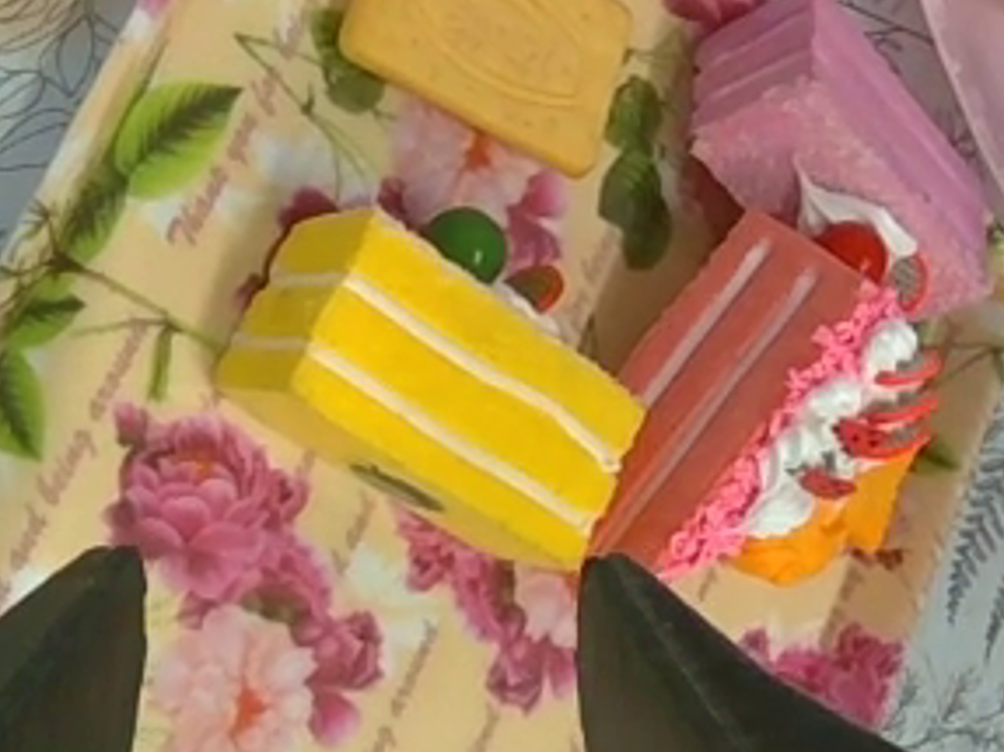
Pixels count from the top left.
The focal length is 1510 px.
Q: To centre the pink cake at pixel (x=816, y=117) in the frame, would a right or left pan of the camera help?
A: Right.
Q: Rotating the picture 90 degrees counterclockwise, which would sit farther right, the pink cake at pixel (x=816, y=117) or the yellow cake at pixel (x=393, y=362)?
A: The yellow cake.
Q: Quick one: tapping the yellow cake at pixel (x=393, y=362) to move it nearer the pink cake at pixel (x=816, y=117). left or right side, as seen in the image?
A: Left.
